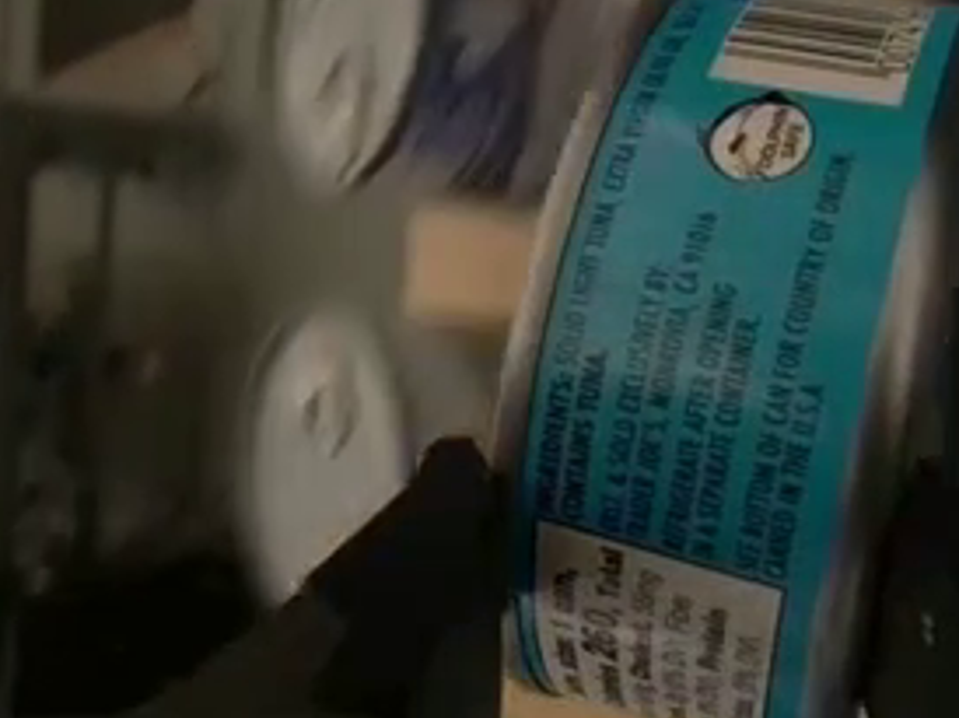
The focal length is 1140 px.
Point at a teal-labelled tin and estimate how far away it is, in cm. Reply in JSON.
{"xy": [743, 373], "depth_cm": 8.7}
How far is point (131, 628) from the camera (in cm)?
210.9
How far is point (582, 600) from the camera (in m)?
0.095
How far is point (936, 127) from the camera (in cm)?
9.1
